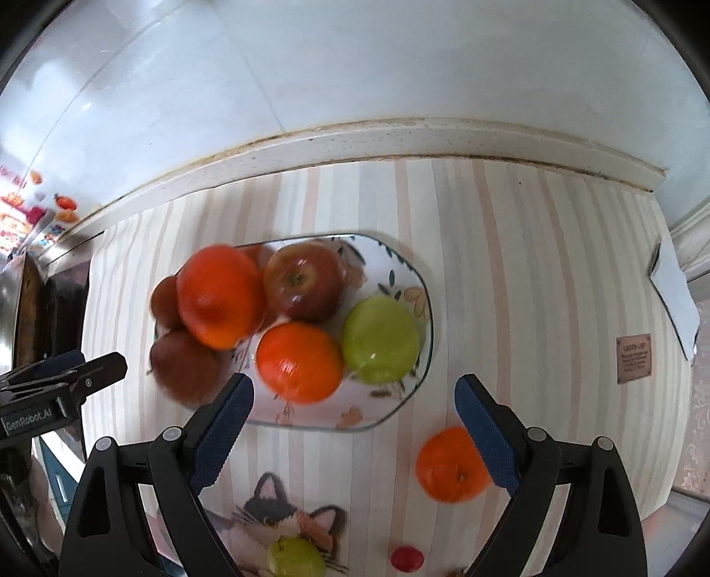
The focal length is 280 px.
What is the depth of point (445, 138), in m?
0.23
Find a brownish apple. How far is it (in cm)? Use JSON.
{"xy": [304, 275], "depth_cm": 18.3}
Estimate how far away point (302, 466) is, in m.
0.21
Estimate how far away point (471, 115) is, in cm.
20.9
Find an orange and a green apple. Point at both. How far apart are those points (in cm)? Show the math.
Orange: pixel (299, 359), depth ≈ 17.0 cm
Green apple: pixel (380, 337), depth ≈ 16.8 cm
Difference across the image ≈ 5.3 cm
Depth difference = 17.0 - 16.8 = 0.2 cm
Straight-line distance = √(difference across the image² + depth difference²) = √(5.3² + 0.2²) = 5.3 cm
